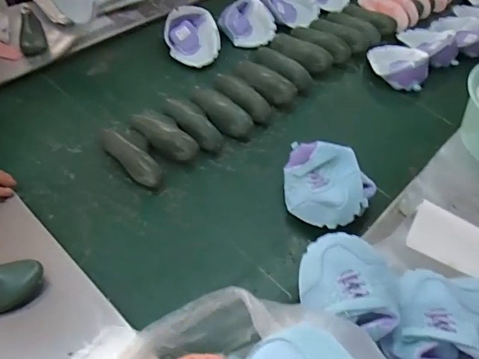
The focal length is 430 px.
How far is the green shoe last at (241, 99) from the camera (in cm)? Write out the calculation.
Edge pixels: (218, 74), (269, 118)
True span: about 15.4 cm
Span in the image = sqrt((269 - 218)^2 + (118 - 74)^2) = 67 px
Distance from the camera = focal length * true span / span in the image = 430 * 15.4 / 67 = 98.8 cm
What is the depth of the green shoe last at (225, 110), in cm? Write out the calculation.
Edge pixels: (193, 89), (249, 134)
True span: about 15.8 cm
Span in the image = sqrt((249 - 193)^2 + (134 - 89)^2) = 72 px
Distance from the camera = focal length * true span / span in the image = 430 * 15.8 / 72 = 94.4 cm
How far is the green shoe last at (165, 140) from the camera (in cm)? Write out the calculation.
Edge pixels: (133, 114), (194, 157)
True span: about 15.2 cm
Span in the image = sqrt((194 - 133)^2 + (157 - 114)^2) = 75 px
Distance from the camera = focal length * true span / span in the image = 430 * 15.2 / 75 = 87.1 cm
